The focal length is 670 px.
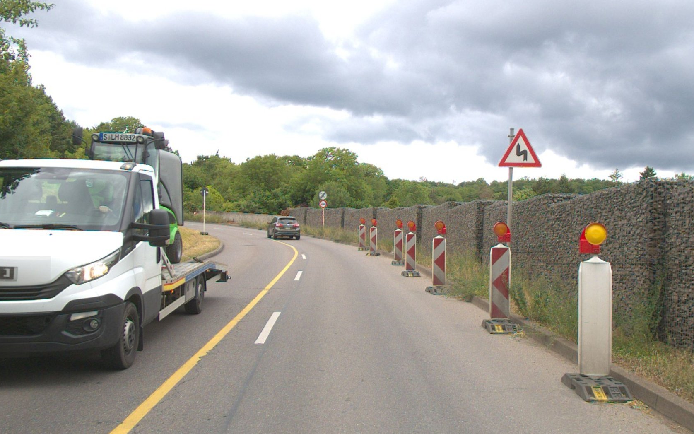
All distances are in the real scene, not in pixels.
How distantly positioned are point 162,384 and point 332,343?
2.65m

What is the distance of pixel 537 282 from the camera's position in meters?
10.4

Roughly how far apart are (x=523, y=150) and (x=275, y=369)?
7701 millimetres

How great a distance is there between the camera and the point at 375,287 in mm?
15898

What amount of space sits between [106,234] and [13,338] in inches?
52.7

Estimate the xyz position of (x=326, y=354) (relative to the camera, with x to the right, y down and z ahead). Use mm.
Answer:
(-241, 1551, 7910)

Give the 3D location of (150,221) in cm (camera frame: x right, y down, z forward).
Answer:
(-229, 5, 784)

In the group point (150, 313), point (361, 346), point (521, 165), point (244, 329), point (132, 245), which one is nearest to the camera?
point (132, 245)

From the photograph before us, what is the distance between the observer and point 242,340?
29.0 feet

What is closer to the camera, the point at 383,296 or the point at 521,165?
the point at 521,165

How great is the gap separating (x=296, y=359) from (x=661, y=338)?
441 centimetres

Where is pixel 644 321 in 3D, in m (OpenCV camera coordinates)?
(3.46, 1.16, 7.71)

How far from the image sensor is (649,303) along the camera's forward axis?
8.13 meters

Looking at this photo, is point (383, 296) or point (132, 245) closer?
point (132, 245)

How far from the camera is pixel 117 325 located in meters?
6.95

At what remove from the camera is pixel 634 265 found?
8.70 metres

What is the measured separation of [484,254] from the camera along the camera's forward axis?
18.0 metres

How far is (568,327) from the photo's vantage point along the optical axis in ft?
28.1

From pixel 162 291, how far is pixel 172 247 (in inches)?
28.1

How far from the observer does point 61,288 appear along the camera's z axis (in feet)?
22.3

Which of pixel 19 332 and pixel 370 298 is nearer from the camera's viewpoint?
pixel 19 332

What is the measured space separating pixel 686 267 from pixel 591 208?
259 cm

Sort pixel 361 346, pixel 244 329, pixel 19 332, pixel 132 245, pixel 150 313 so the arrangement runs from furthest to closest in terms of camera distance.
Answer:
pixel 244 329
pixel 361 346
pixel 150 313
pixel 132 245
pixel 19 332
